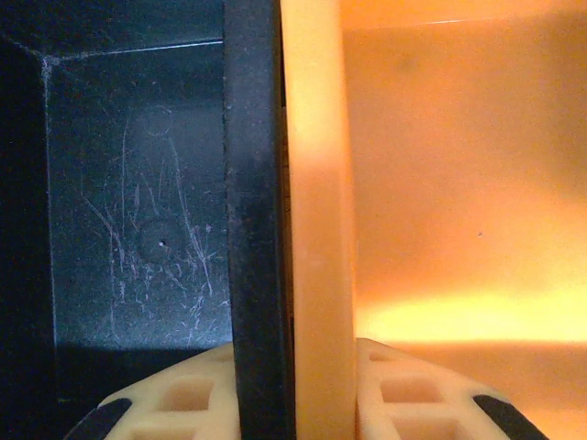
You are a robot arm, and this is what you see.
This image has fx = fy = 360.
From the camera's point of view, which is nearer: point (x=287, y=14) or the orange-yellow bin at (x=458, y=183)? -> Point (x=287, y=14)
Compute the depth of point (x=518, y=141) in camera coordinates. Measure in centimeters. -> 11.7 centimeters
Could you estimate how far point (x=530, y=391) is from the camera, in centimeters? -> 11.5 centimeters
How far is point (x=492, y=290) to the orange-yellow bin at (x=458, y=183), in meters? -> 0.037 meters
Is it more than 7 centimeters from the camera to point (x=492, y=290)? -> Yes
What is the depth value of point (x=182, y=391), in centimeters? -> 6.5 centimeters
